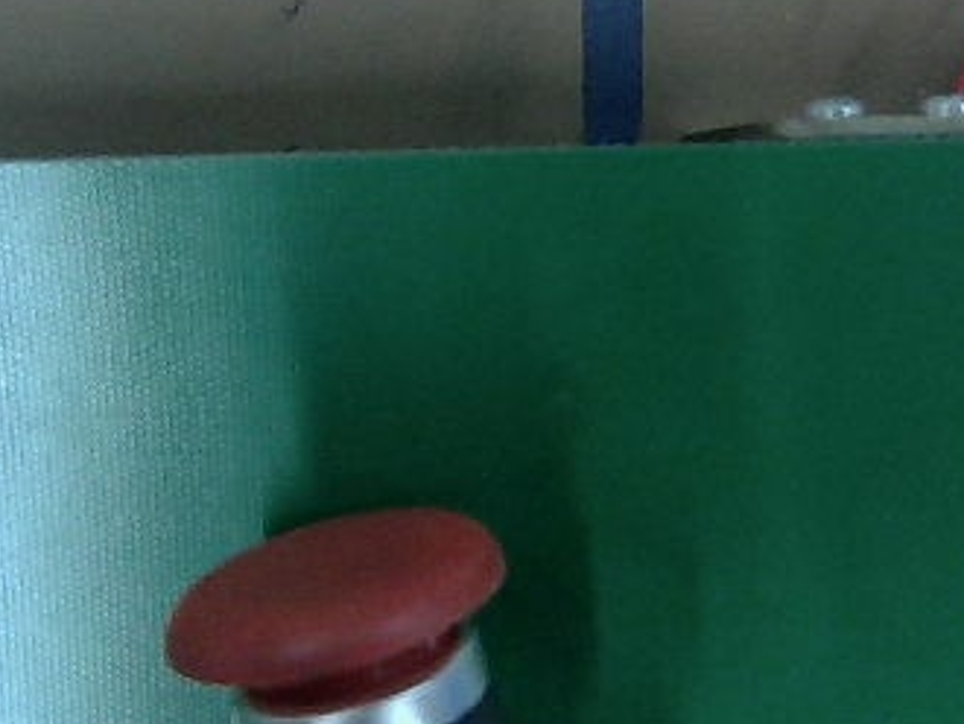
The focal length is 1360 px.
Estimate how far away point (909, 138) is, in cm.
16.7
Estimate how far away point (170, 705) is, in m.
0.18
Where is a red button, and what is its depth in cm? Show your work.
Position in the image: (349, 608)
Endpoints: (167, 655), (504, 571)
Apparent size = √((504 − 167)² + (655 − 571)²) = 347 px
Physical size ≈ 4.0 cm
Distance = focal length × physical size ÷ apparent size = 1360 × 4.0 ÷ 347 = 15.7 cm
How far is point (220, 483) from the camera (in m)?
0.17
